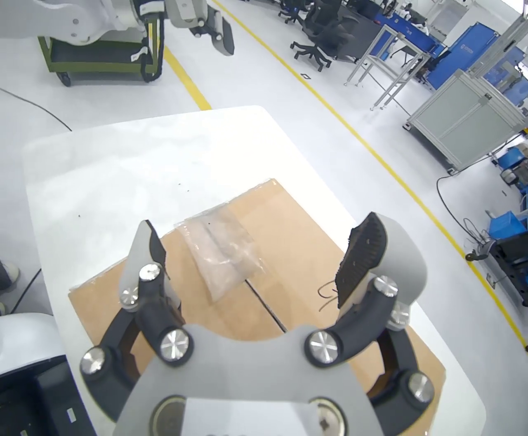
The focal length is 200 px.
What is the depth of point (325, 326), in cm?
19.1
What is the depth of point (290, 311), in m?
0.19
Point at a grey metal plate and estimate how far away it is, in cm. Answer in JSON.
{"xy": [274, 370], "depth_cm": 5.4}
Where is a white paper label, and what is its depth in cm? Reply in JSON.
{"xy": [232, 418], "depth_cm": 4.4}
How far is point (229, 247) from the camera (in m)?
0.20
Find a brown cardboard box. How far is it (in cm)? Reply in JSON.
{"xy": [299, 258], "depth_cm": 21.7}
